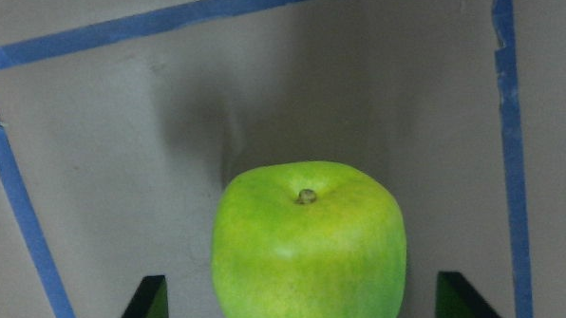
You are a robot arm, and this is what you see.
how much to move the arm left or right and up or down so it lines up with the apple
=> 3 mm right / 21 mm up
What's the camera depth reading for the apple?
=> 149 mm
